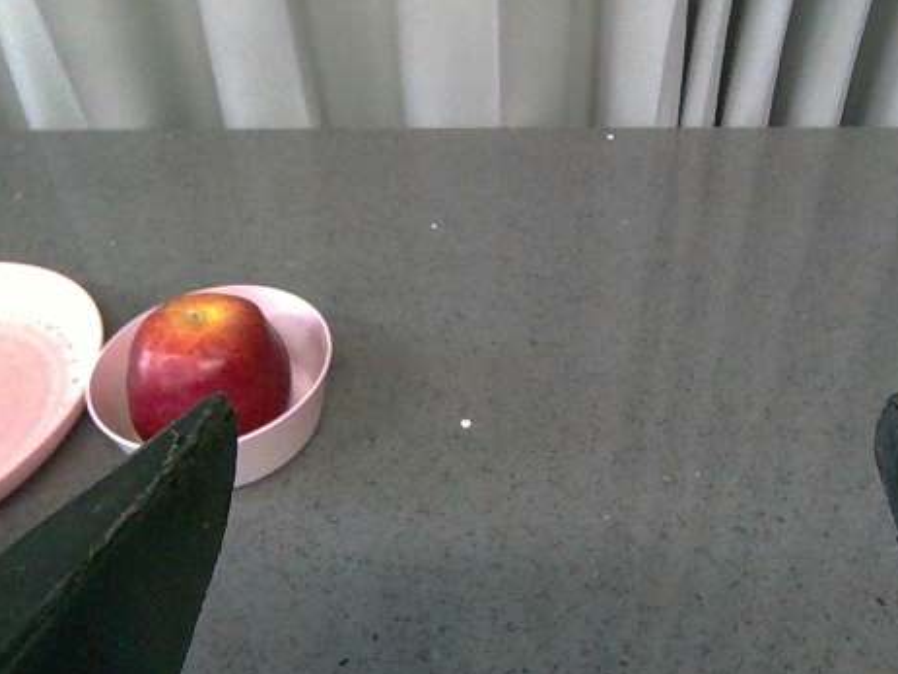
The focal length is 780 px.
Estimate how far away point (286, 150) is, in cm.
70.3
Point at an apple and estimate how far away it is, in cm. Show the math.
Pixel: (205, 344)
Endpoints: (129, 368), (288, 359)
Size in pixels = √((288 - 129)² + (368 - 359)²) = 159 px
Physical size ≈ 7.3 cm
Depth = focal length × physical size / size in pixels = 780 × 7.3 / 159 = 35.8 cm
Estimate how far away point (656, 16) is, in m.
0.643
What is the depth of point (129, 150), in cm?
70.4
